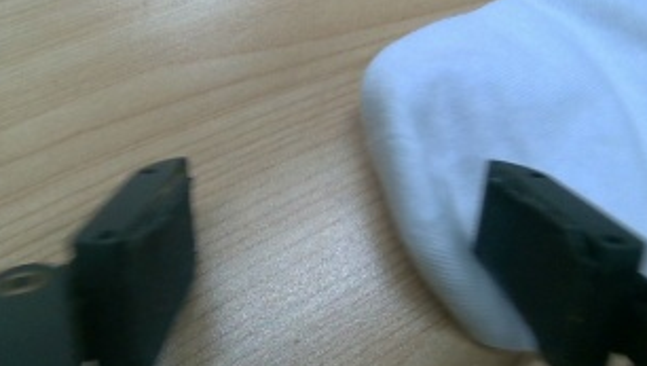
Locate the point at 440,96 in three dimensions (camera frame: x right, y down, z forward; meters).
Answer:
(0.026, -0.019, 0.105)

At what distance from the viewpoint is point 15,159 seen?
0.11m

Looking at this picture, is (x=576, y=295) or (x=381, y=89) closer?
(x=576, y=295)

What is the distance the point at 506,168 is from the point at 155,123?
84mm

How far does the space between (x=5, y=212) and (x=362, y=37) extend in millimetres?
104

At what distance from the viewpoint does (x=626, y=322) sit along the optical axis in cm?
6.9

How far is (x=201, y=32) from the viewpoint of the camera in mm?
134

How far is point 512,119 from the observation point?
106 millimetres

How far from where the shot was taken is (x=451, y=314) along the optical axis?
0.10 meters

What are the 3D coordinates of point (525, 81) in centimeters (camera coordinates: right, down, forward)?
(4.8, -2.4, 11.1)

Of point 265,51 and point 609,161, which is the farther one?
point 265,51

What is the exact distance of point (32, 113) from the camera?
11.7 centimetres

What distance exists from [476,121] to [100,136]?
9.1 cm

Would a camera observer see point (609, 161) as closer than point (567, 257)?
No

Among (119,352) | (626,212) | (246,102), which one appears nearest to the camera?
(119,352)

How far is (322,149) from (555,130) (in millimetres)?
55

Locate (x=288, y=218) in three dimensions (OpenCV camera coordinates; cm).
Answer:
(-0.8, 0.9, 10.8)

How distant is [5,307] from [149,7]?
0.10m

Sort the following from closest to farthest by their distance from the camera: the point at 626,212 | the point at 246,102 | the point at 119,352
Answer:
the point at 119,352
the point at 626,212
the point at 246,102

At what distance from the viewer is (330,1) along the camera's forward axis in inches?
5.64

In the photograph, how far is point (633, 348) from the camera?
0.221 ft

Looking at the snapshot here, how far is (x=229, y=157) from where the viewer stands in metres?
0.12
